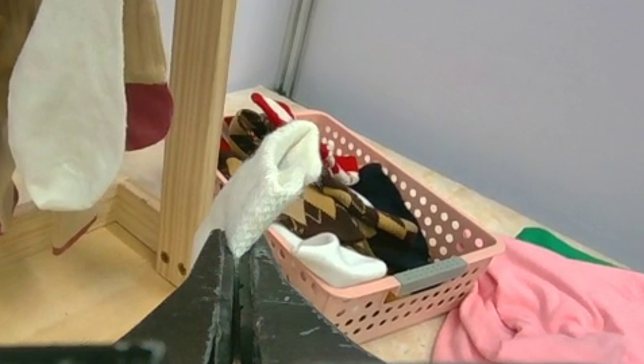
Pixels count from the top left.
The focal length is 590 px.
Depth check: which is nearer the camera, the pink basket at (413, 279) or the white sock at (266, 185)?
the white sock

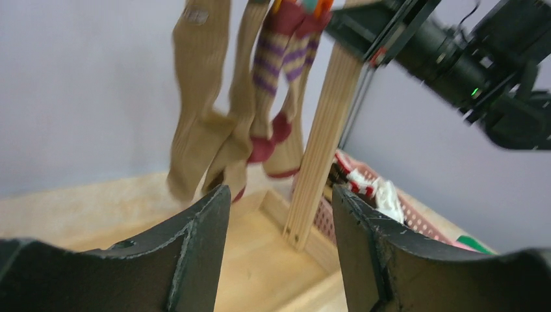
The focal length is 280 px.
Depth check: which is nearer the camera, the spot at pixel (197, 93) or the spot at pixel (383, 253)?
the spot at pixel (383, 253)

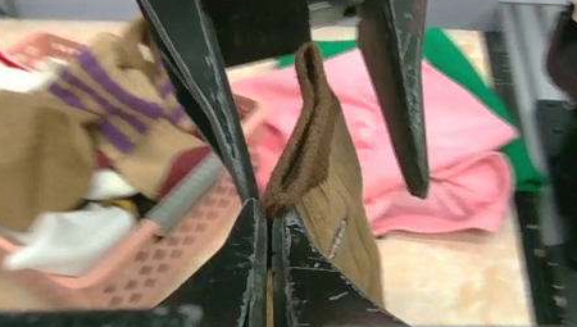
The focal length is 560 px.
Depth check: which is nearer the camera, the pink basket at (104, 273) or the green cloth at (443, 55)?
the pink basket

